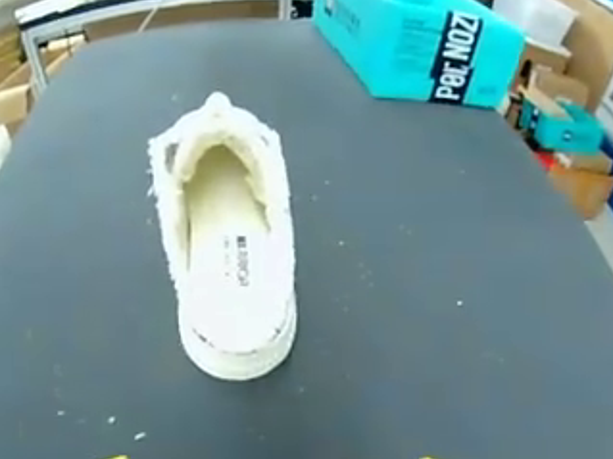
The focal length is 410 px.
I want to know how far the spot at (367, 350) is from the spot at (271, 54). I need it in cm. 52.2
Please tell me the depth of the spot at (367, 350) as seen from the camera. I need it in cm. 27.0
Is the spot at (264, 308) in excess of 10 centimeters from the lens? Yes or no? Yes
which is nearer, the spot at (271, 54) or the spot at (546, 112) spot at (271, 54)
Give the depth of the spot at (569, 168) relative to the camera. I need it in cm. 147.1
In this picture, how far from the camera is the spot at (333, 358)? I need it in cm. 26.4
